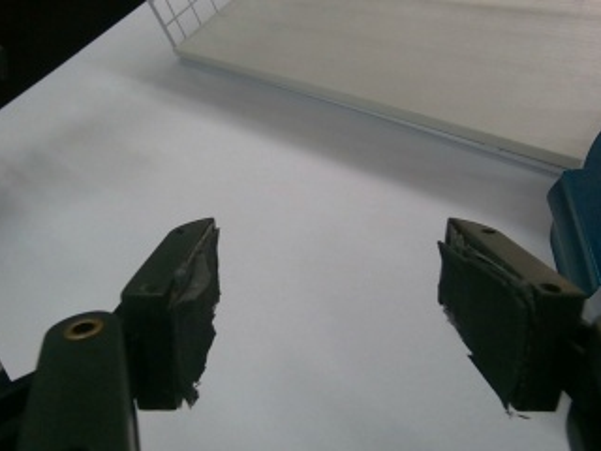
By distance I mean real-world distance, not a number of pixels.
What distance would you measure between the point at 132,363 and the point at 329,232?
198mm

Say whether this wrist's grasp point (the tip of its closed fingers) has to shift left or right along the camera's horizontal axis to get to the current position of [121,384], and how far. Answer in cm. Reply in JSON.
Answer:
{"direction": "left", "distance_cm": 3.2}

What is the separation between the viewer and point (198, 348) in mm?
80

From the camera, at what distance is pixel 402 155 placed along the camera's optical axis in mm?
278

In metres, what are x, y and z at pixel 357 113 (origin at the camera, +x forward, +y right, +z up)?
(0.313, 0.044, 0.086)

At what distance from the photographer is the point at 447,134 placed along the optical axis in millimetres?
272

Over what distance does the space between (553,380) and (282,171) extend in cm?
24.5

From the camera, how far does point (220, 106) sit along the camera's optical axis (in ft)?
1.204

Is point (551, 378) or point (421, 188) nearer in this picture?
point (551, 378)

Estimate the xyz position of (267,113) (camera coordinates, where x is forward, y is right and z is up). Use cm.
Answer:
(34.2, -2.8, 9.4)

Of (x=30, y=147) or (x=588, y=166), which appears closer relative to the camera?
(x=588, y=166)

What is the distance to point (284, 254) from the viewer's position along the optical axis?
0.259 meters

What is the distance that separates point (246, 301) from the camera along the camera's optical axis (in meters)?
0.247

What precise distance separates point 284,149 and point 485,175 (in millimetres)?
143

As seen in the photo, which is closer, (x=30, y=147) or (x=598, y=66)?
(x=598, y=66)

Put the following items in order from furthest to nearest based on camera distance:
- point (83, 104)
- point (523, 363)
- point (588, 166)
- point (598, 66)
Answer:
point (83, 104) → point (598, 66) → point (588, 166) → point (523, 363)

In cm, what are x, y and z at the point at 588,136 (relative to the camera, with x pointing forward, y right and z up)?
(23.0, 16.2, 5.0)

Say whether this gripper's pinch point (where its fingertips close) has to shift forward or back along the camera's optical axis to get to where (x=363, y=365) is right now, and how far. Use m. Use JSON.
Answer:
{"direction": "forward", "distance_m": 0.095}

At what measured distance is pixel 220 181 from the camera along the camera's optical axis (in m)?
0.312

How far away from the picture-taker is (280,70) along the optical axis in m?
0.349

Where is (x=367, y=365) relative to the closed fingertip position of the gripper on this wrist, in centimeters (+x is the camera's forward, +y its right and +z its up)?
(9.5, 2.6, -6.5)

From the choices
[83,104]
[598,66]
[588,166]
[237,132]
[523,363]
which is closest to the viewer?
[523,363]

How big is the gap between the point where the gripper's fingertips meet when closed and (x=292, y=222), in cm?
16.0

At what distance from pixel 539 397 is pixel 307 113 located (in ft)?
0.935

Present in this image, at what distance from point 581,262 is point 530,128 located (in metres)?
0.129

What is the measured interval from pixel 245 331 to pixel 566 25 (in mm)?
302

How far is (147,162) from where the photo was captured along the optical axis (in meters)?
0.349
